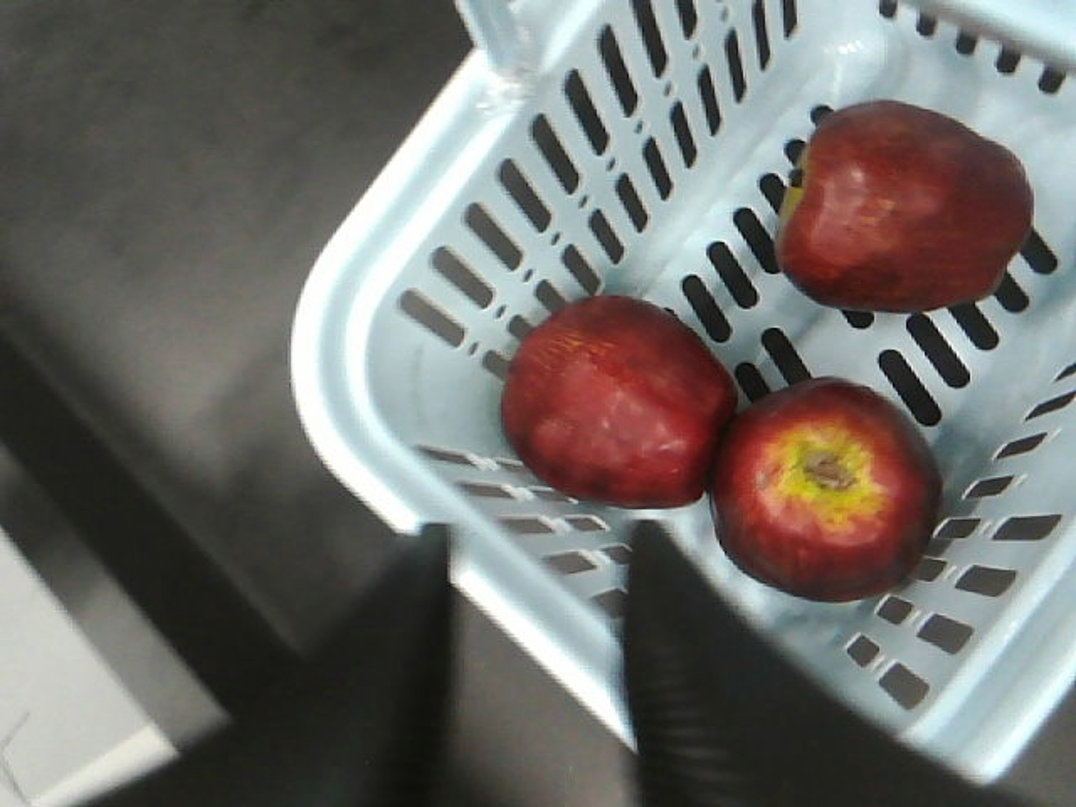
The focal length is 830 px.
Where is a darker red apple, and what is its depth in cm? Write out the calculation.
Pixel: (828, 479)
Edge pixels: (791, 593), (860, 386)
Apparent size = √((860 - 791)² + (593 - 386)²) = 218 px
True size ≈ 7.1 cm
Depth = focal length × true size / apparent size = 830 × 7.1 / 218 = 27.0 cm
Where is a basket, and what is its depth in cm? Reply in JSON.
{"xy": [611, 150], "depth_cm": 28.3}
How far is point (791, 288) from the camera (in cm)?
35.2
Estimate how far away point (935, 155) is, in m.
0.280
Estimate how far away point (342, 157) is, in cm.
43.3
